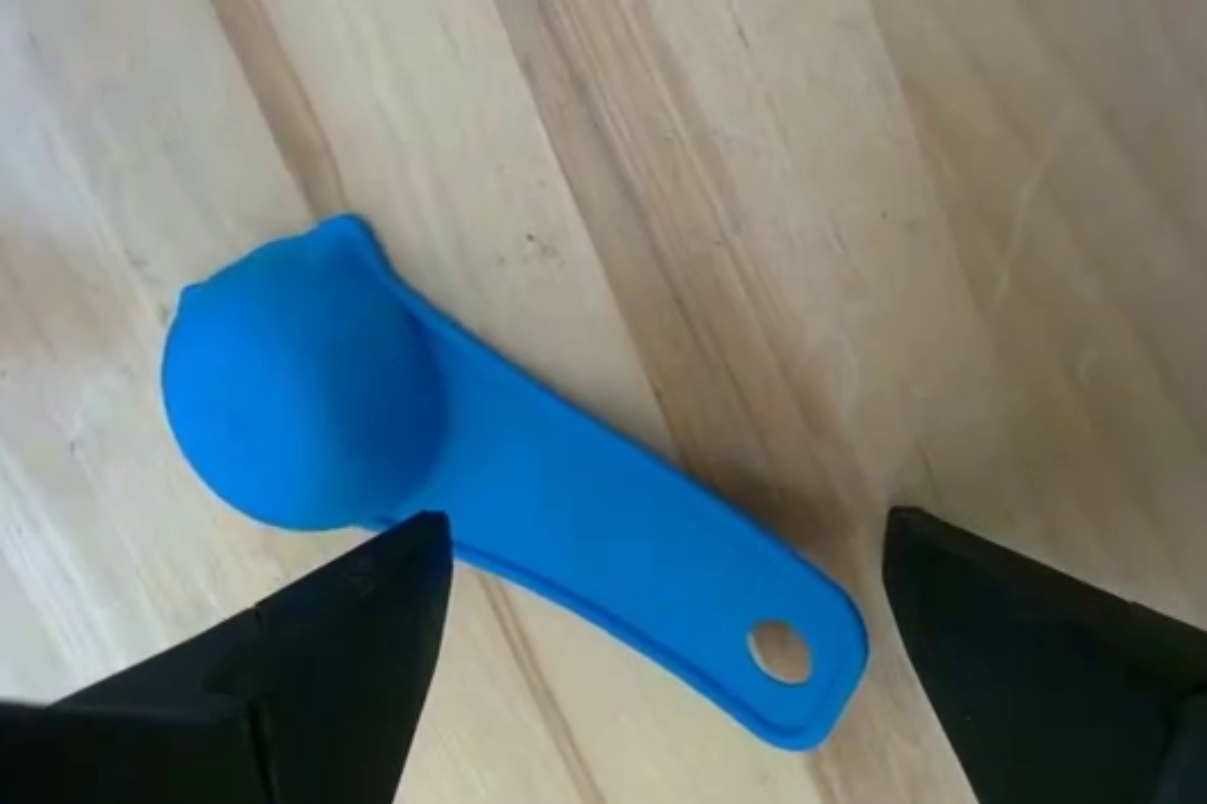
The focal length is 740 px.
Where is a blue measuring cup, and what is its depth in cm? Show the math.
Location: (495, 493)
Edges: (195, 285), (803, 750)
Size in the image = sqrt((803 - 195)^2 + (750 - 285)^2) = 765 px
True size ≈ 11.5 cm
Depth = focal length * true size / size in the image = 740 * 11.5 / 765 = 11.1 cm
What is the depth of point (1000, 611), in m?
0.08
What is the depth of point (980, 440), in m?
0.09
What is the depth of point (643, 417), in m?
0.11
